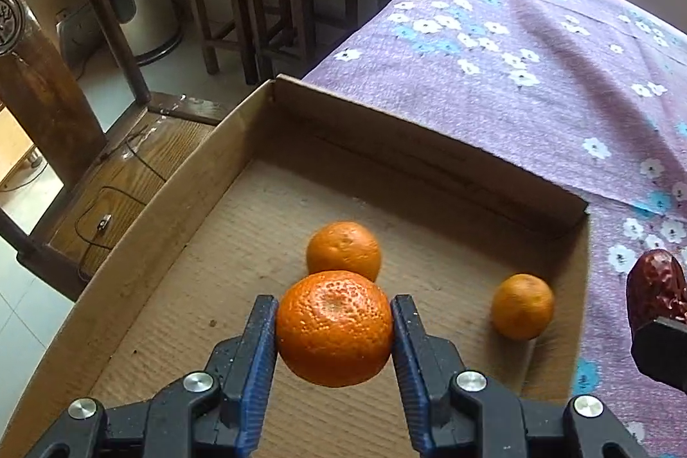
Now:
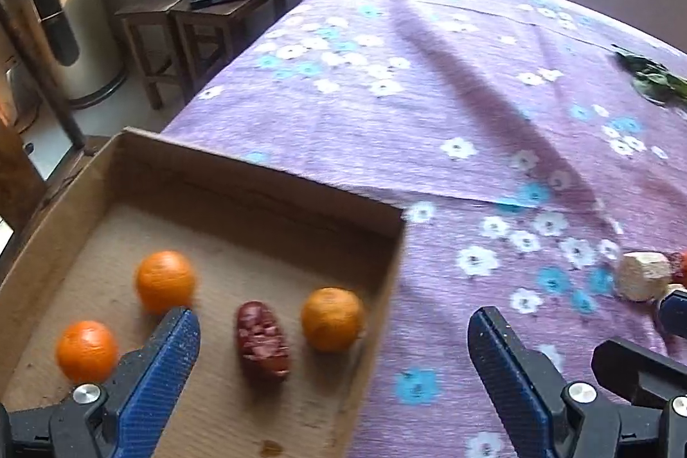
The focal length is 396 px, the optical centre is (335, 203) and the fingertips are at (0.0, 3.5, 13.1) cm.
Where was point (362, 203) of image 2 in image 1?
[552, 191]
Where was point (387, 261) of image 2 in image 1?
[566, 253]
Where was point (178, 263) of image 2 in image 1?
[365, 237]
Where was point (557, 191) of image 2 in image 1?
[678, 201]
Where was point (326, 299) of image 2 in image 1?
[528, 285]
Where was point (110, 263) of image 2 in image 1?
[252, 230]
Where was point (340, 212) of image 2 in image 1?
[524, 197]
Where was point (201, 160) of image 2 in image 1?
[377, 121]
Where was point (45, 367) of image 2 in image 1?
[160, 355]
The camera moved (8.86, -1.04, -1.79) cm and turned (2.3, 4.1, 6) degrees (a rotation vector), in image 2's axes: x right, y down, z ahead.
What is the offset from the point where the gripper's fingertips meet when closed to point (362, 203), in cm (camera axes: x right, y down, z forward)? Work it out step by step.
Same point in image 1: (552, 191)
Lens distortion: too large to triangulate
Depth ~ 22.1 cm
Right of the camera = (x - centre x) * depth / focal length = (362 - 335) * 22.1 / 396 = 1.5 cm
Down from the camera = (y - centre y) * depth / focal length = (203 - 203) * 22.1 / 396 = 0.0 cm
Offset = (right, down, depth) - fingertips = (1.5, 0.0, 22.1) - (0.0, 3.5, 13.1) = (1.5, -3.5, 9.0) cm
Between the fingers? no
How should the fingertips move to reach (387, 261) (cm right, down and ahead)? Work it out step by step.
Same point in image 1: (566, 253)
Lens distortion: too large to triangulate
Depth ~ 23.4 cm
Right of the camera = (x - centre x) * depth / focal length = (387 - 335) * 23.4 / 396 = 3.1 cm
Down from the camera = (y - centre y) * depth / focal length = (261 - 203) * 23.4 / 396 = 3.4 cm
Offset = (right, down, depth) - fingertips = (3.1, 3.4, 23.4) - (0.0, 3.5, 13.1) = (3.1, -0.1, 10.3) cm
Between the fingers? no
